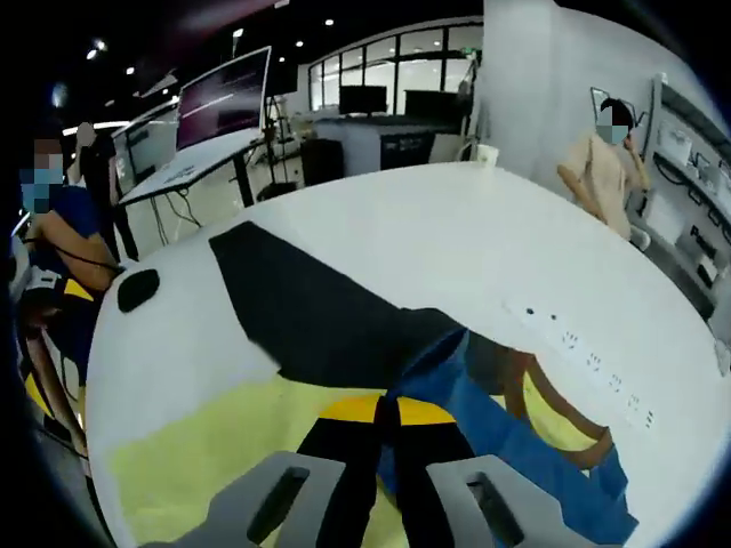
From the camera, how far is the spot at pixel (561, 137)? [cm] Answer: Approx. 133.3 cm
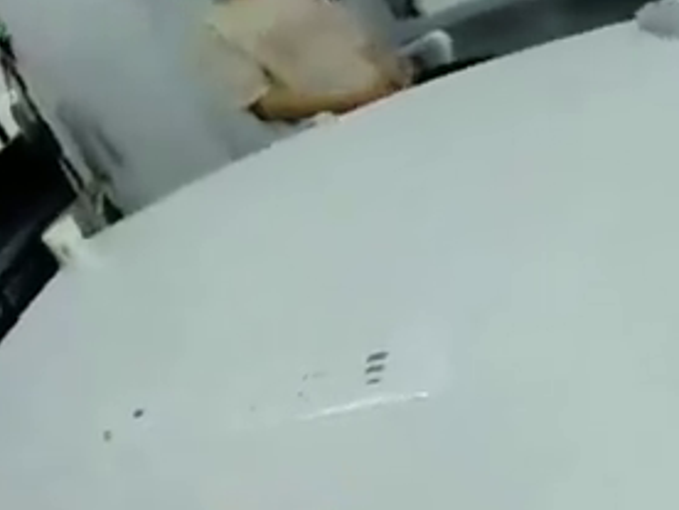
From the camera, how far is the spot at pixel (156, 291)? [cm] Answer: Approx. 58.1 cm
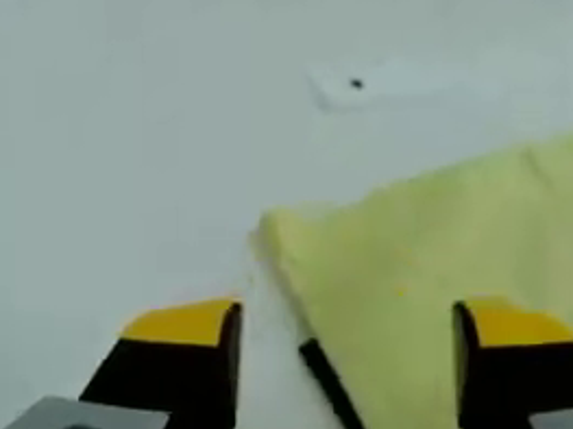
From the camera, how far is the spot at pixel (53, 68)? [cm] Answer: Approx. 31.7 cm
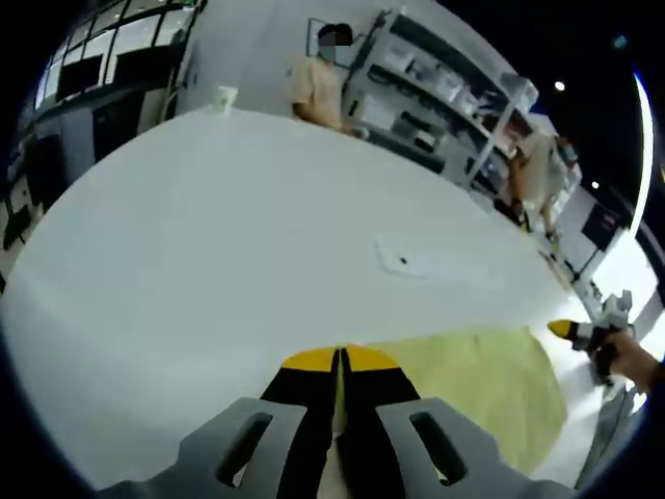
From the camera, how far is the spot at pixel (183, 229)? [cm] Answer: Approx. 18.0 cm
